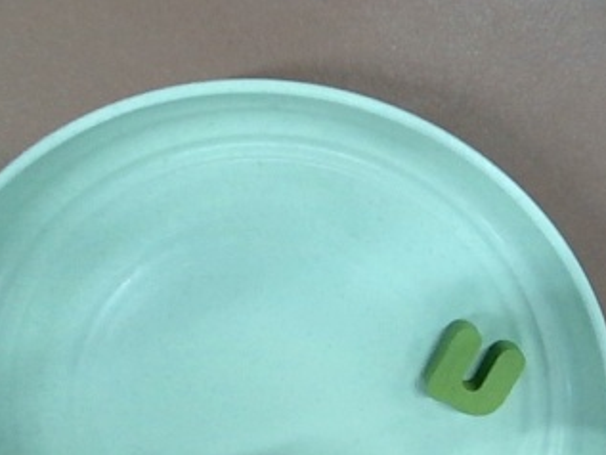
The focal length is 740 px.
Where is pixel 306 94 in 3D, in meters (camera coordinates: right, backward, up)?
(0.001, -0.184, 0.032)

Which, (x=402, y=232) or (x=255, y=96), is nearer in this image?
(x=255, y=96)

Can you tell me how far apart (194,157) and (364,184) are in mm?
47

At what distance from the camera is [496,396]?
0.210 metres

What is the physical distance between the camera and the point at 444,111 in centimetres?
21.1

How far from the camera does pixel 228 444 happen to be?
0.225 metres

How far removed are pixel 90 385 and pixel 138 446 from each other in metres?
0.024

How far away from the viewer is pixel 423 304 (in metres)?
0.214

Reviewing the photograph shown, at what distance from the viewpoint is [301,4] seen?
0.684ft

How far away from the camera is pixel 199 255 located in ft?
0.709

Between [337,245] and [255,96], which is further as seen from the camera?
[337,245]

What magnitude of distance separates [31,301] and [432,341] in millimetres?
116

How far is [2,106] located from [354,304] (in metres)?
0.114

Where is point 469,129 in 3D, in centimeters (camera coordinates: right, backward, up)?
(4.8, -21.1, 2.8)

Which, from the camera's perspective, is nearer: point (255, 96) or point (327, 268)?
point (255, 96)

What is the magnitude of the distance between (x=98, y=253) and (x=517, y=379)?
0.127 meters

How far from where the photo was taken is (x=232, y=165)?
20.7cm

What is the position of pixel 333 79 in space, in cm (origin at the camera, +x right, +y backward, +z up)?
(0.9, -21.1, 4.1)

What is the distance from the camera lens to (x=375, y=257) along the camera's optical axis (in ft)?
0.699

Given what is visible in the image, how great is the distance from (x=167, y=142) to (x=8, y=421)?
0.097 meters

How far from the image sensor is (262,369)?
0.221 m
